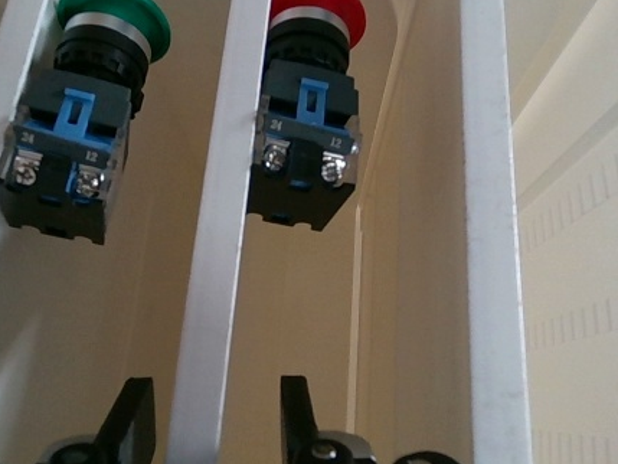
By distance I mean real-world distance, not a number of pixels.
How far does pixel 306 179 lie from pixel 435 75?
0.064 meters

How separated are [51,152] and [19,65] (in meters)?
0.030

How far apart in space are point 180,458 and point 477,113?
11.3 cm

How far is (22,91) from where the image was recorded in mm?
146

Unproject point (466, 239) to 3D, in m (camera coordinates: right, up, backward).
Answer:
(0.038, -0.002, -0.141)

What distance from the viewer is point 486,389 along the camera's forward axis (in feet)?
0.427

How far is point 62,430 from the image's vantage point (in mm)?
198

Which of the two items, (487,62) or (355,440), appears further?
(487,62)

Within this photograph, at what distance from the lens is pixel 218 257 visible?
14.2cm

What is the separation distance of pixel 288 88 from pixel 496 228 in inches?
2.72

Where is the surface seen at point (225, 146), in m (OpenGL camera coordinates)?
(-0.023, 0.024, -0.153)

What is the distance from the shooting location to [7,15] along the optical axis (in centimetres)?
15.1

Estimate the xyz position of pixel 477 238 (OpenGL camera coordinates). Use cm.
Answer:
(4.1, -0.1, -14.0)

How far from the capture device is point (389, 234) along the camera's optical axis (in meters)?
0.248

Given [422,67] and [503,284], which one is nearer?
[503,284]

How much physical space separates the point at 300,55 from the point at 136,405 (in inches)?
4.42

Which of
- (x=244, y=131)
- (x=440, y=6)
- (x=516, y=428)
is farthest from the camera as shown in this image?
(x=440, y=6)

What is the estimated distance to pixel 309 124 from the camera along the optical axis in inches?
6.28

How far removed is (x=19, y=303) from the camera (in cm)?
15.8

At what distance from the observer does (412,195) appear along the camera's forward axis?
206mm

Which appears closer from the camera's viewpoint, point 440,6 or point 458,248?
point 458,248

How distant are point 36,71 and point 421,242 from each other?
13.0 cm

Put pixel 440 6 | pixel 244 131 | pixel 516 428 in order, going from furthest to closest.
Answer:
pixel 440 6 > pixel 244 131 > pixel 516 428
